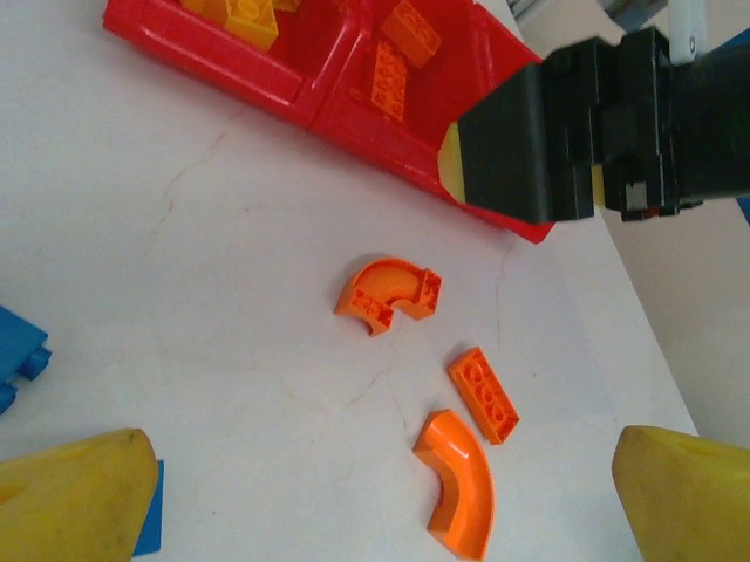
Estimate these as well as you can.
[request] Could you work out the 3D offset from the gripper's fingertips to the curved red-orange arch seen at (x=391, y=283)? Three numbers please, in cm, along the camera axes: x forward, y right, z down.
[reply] (21.9, 0.9, -3.2)
